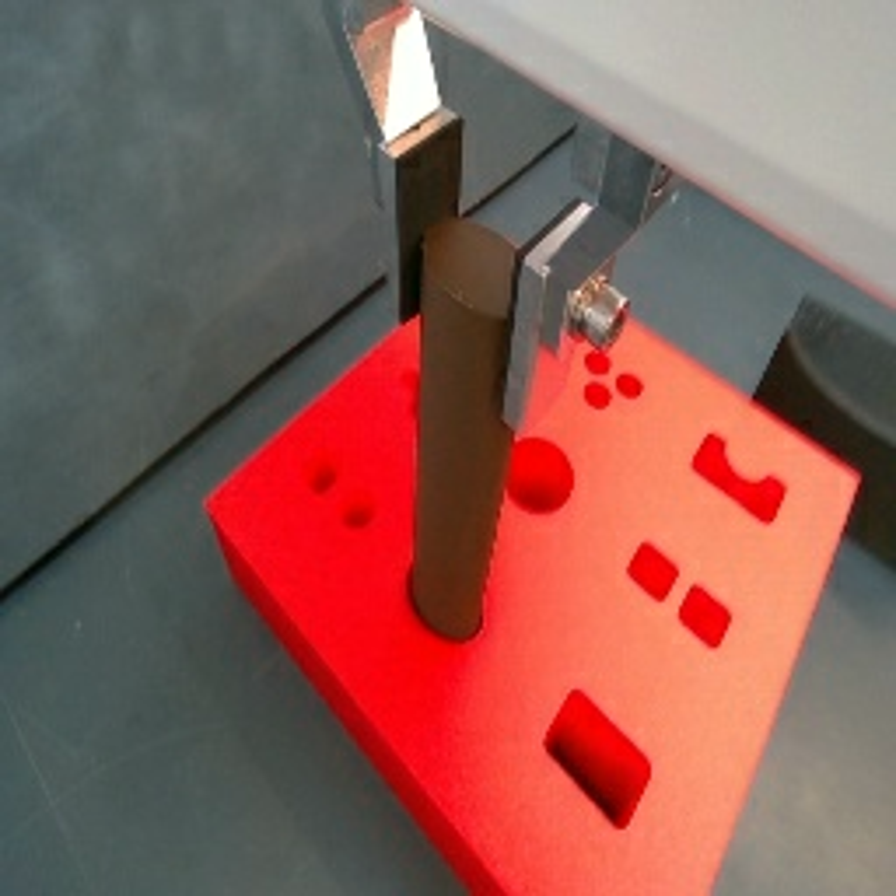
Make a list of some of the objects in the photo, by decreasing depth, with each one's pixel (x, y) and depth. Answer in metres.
black plastic part: [831, 376], 0.366 m
red block with holes: [666, 544], 0.249 m

